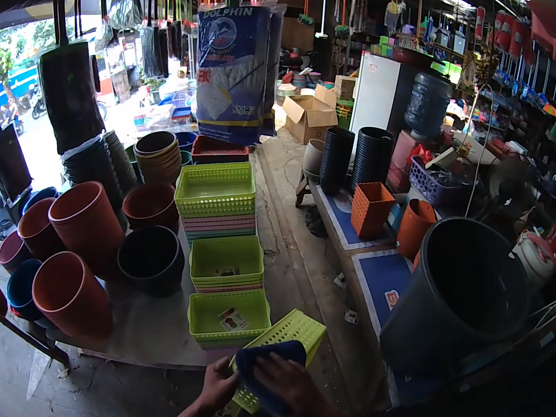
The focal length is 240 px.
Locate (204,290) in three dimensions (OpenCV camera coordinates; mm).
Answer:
(-264, 296, 812)

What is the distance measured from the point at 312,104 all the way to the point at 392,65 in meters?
2.417

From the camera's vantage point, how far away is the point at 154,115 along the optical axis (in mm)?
2416

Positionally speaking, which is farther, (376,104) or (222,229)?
(376,104)

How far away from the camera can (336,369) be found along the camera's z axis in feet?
4.056

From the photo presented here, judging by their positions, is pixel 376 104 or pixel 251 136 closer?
pixel 251 136

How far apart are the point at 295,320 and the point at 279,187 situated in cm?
215.1

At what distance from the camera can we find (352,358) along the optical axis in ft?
4.187

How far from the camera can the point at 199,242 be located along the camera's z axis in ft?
2.944

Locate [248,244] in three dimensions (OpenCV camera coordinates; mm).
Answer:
(-112, 138, 917)

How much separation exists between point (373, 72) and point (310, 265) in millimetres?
1575

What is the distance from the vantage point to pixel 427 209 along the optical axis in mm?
1130

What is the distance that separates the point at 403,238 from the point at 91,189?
5.185 ft

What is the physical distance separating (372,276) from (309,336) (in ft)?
2.797

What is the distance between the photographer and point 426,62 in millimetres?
1275

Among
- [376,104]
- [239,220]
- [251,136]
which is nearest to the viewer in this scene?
[251,136]

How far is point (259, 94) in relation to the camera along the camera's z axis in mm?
456

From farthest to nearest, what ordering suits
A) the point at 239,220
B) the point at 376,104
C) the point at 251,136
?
the point at 376,104 → the point at 239,220 → the point at 251,136

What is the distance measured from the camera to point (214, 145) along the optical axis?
1.772 metres

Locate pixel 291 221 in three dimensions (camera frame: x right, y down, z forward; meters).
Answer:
(0.128, 0.121, 2.247)

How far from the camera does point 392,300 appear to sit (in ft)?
3.614

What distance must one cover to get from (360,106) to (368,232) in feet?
3.476
